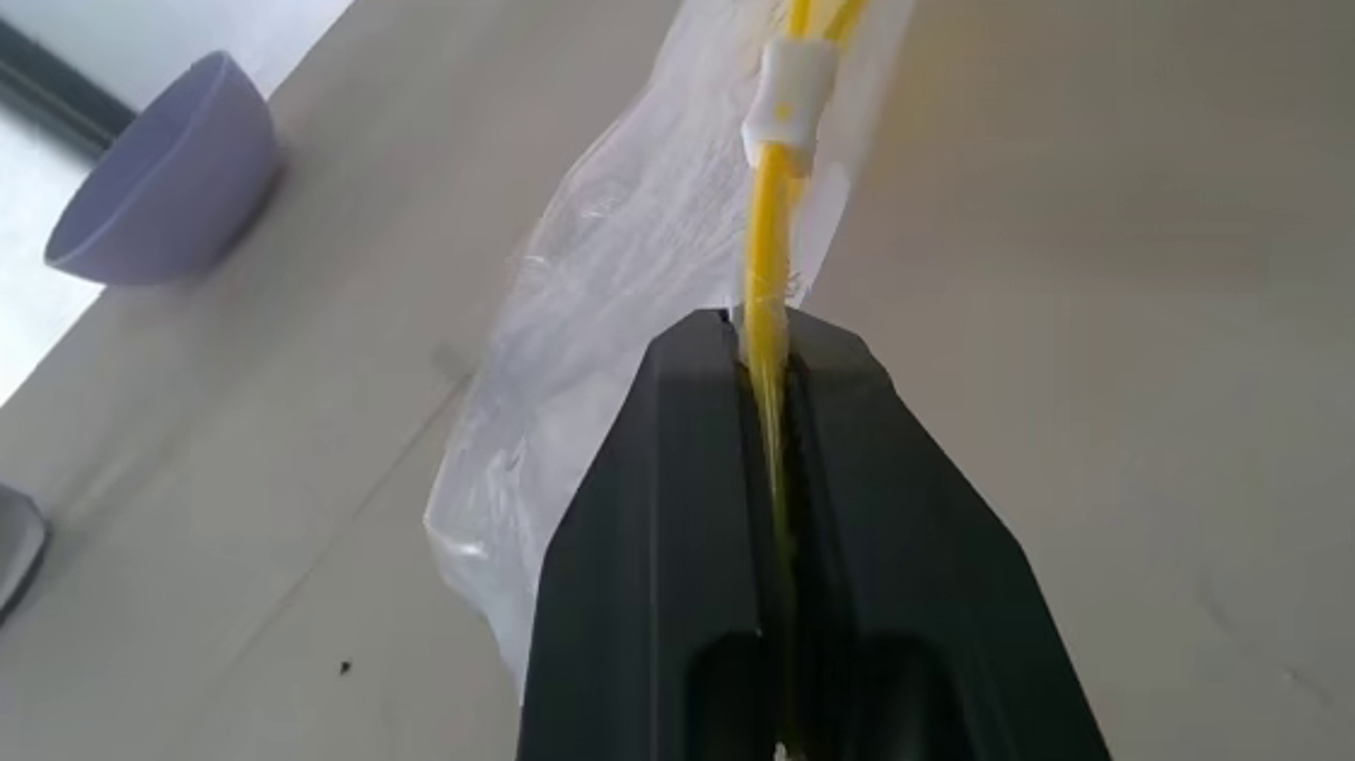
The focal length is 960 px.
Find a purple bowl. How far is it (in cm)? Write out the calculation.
Location: (184, 177)
Opposite edges: (87, 278), (265, 100)
Size in pixels = sqrt((265 - 87)^2 + (278 - 100)^2) = 252 px
Actual size ≈ 12.2 cm
Distance from the camera = focal length * actual size / size in pixels = 960 * 12.2 / 252 = 46.5 cm
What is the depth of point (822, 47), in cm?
9.4
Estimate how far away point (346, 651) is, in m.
0.243
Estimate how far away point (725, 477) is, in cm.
6.9
